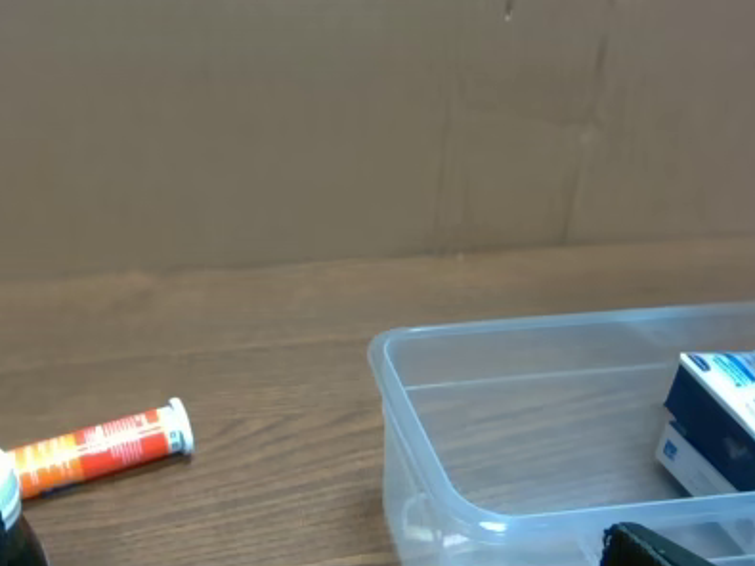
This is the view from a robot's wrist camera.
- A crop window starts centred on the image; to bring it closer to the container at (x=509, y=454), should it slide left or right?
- right
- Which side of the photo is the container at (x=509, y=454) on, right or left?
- right
